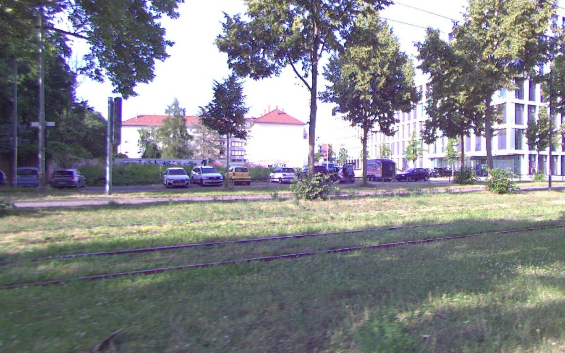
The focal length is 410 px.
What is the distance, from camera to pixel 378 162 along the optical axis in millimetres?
41865

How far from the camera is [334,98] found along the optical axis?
27933 millimetres

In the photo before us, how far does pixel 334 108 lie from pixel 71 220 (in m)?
22.5

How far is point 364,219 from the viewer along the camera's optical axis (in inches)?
388

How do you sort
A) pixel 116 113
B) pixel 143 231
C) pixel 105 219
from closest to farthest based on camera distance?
pixel 143 231 < pixel 105 219 < pixel 116 113

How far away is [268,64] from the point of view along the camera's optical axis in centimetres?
1409

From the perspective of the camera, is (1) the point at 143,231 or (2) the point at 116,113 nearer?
(1) the point at 143,231

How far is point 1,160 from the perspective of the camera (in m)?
33.2

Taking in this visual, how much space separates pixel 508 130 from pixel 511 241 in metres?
54.6

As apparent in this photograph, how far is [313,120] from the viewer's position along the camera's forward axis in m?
15.4

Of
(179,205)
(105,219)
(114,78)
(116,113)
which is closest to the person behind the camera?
(105,219)

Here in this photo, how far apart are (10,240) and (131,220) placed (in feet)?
9.50

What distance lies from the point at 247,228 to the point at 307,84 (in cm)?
782

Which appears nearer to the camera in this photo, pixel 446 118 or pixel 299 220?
pixel 299 220

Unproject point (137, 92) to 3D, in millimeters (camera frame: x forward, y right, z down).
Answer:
(31101, -10413, -5848)

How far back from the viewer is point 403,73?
2694cm

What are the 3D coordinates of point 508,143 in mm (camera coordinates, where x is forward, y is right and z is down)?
(53854, 31058, -4345)

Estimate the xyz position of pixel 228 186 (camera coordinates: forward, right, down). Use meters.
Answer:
(24.94, -3.13, 0.53)

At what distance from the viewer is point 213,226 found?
340 inches

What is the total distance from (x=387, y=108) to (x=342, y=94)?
4.89m

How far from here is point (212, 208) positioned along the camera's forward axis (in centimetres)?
1206

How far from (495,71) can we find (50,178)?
29.0 metres

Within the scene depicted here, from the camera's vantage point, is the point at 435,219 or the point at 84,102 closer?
the point at 435,219
